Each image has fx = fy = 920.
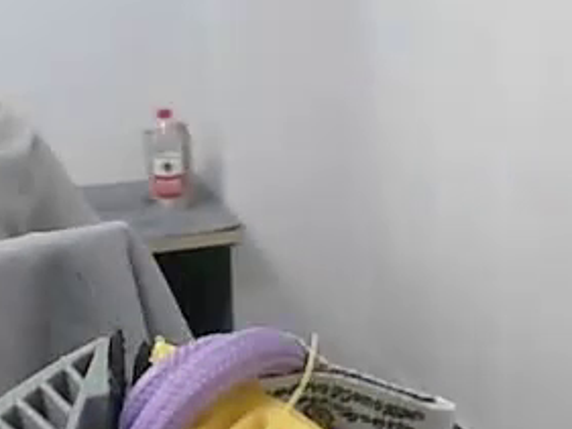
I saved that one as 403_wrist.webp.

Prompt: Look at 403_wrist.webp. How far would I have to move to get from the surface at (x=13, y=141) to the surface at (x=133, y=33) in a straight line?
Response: 4.3 ft.

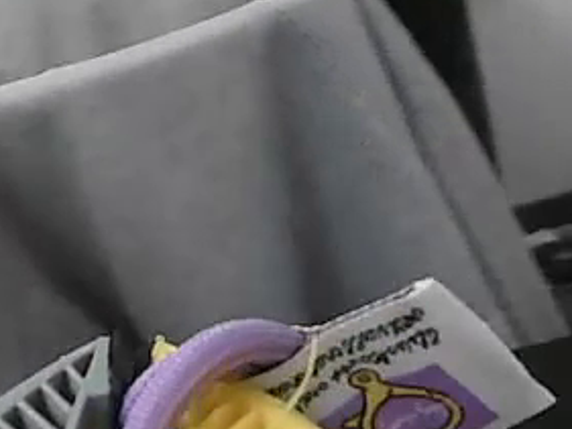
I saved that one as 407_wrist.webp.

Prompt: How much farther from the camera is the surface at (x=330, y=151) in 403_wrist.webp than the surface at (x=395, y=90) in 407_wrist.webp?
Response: 3.9 ft.

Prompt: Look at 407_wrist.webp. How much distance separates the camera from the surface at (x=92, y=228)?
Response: 2.4 ft.

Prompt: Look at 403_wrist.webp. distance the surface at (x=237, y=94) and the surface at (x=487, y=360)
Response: 3.1 ft.

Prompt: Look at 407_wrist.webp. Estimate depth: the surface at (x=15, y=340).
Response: 2.4 ft.

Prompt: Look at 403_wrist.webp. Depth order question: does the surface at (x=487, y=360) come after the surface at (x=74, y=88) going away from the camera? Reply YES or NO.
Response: NO.

